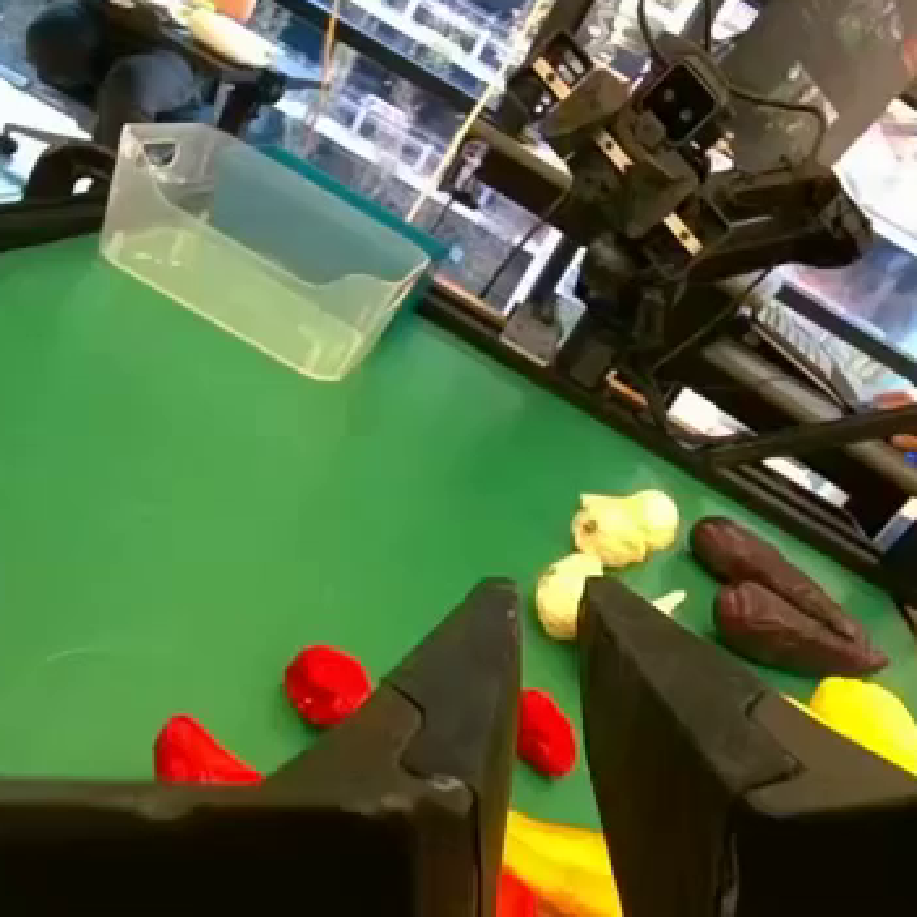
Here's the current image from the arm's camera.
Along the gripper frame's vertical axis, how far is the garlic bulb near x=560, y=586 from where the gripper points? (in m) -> down 0.156 m
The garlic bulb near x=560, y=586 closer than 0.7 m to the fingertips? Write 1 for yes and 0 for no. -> 1
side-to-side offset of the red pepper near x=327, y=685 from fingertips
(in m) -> left 0.063 m
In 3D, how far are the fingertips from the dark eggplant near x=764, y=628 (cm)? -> approximately 44.4 cm
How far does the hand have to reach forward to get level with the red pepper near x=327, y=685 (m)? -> approximately 0.160 m
